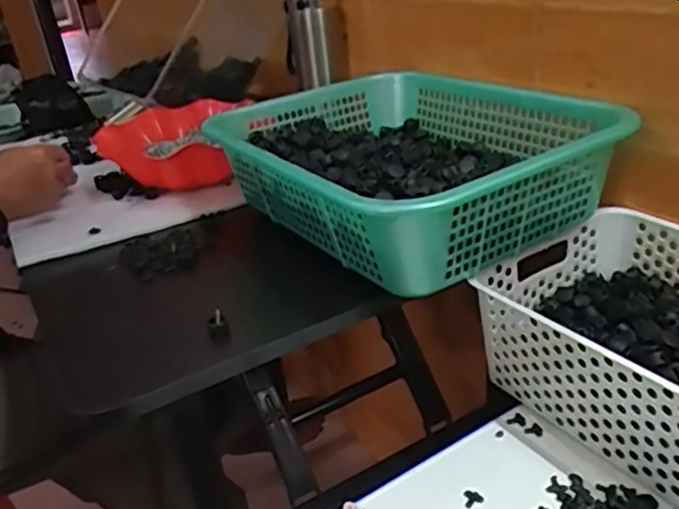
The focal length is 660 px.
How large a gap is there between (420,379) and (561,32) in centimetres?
38.5

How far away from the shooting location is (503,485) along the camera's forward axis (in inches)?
19.68

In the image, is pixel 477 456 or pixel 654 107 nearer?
pixel 477 456

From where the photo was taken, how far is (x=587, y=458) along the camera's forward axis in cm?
52.1

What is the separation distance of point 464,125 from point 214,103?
1.251 feet

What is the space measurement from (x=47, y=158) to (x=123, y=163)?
95 mm

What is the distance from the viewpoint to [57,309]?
73.5 centimetres

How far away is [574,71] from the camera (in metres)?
0.648

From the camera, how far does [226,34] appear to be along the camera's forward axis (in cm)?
104.0

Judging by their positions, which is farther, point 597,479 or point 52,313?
point 52,313

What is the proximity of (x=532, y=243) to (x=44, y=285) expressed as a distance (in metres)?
0.516

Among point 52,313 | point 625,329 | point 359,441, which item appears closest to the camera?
point 625,329

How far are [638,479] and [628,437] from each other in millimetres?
33

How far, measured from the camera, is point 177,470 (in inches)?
35.42

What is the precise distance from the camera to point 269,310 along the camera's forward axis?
27.71 inches

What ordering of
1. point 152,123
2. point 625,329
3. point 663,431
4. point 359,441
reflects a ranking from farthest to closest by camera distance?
point 359,441 > point 152,123 > point 625,329 > point 663,431

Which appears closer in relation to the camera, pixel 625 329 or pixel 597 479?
pixel 597 479

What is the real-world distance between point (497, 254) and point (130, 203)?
1.516ft

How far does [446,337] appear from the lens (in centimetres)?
117.6

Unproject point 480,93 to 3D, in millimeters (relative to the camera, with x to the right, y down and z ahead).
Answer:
(158, -181, 743)

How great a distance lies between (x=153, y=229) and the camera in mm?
752

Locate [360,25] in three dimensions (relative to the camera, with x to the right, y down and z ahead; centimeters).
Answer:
(2.9, -32.9, 94.9)

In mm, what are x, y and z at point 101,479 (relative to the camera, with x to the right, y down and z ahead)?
(-313, 296, 871)
